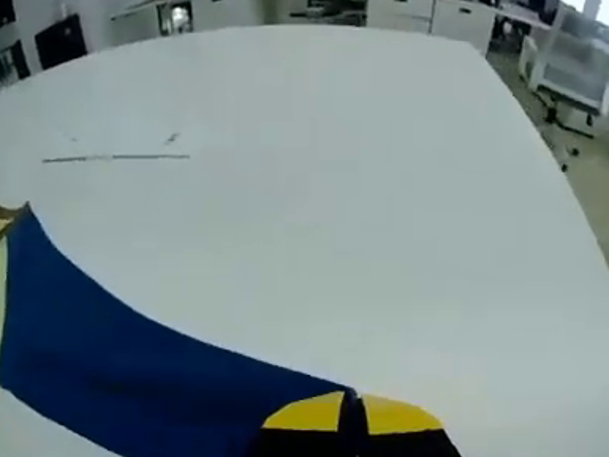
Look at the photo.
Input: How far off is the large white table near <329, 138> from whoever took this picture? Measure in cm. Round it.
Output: About 36 cm from the camera.
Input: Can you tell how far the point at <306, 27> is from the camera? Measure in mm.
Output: Maybe 741 mm.
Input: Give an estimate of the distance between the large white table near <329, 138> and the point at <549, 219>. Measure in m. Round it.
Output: Looks like 0.25 m.
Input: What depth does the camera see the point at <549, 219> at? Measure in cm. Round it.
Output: Around 27 cm.
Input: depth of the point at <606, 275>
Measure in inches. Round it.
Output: Roughly 8 in.
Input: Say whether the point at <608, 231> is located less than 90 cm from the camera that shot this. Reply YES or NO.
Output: NO
